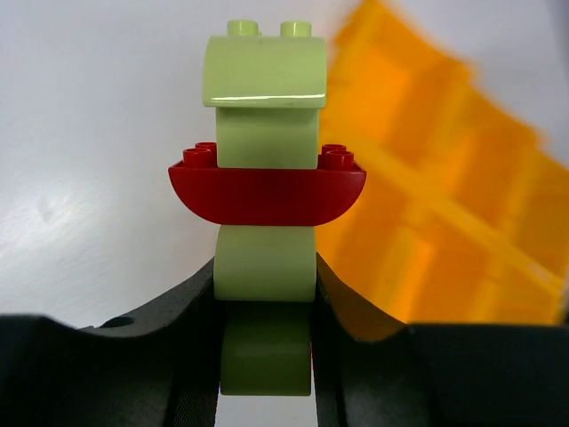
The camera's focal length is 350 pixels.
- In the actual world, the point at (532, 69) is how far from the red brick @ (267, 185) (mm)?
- 590 millimetres
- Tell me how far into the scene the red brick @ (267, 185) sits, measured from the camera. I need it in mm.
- 107 millimetres
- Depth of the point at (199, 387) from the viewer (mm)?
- 92 millimetres
